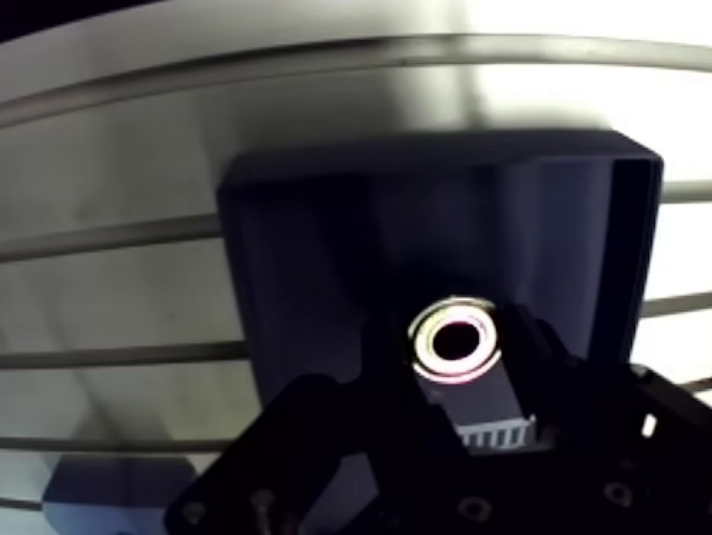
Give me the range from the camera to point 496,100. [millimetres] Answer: 158 mm
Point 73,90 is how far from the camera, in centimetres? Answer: 15.4 cm
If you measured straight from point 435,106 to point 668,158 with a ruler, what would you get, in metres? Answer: 0.088 m
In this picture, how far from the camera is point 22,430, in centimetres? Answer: 21.5 cm
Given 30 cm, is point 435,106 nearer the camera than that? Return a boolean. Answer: True
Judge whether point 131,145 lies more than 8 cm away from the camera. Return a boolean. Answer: True
